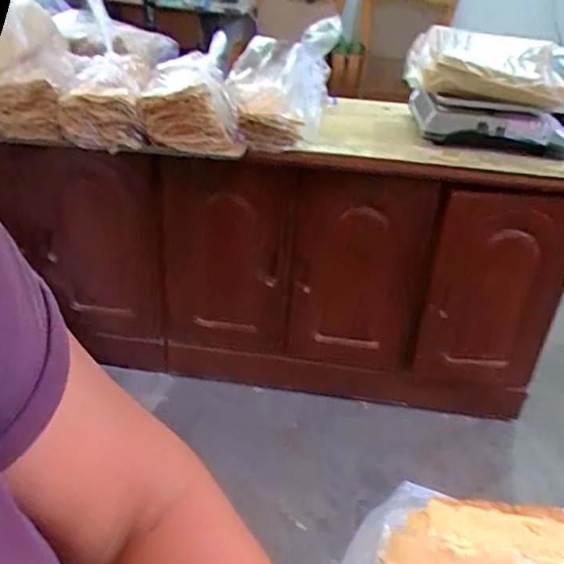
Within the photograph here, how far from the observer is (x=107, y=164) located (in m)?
1.247

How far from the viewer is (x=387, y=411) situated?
1474 millimetres

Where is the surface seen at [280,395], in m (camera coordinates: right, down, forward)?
(-0.004, 0.309, 1.473)

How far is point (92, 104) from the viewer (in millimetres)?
935

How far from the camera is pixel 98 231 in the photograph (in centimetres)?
133.2

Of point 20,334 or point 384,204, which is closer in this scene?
point 20,334

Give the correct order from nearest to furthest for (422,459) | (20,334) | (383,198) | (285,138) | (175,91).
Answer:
(20,334), (175,91), (285,138), (383,198), (422,459)

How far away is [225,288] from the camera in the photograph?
132.7 cm

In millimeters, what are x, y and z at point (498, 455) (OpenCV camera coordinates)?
(540, 431, 1342)

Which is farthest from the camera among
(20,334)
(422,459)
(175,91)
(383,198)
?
(422,459)

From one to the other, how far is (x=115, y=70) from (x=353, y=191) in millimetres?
520

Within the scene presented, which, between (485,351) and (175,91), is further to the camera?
(485,351)

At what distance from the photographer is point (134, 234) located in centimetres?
130.6

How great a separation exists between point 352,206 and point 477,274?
0.340 meters

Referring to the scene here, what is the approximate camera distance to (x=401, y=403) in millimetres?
1465

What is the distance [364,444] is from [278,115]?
840mm

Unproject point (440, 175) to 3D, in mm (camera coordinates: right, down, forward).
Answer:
(332, -224, 1140)

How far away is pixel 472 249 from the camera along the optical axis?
1213 millimetres

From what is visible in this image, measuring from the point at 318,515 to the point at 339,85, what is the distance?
197.7cm

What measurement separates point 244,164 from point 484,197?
50.9 centimetres

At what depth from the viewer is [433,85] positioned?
1.125 meters

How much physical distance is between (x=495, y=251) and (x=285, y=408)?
66.8 centimetres

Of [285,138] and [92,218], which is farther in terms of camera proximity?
[92,218]
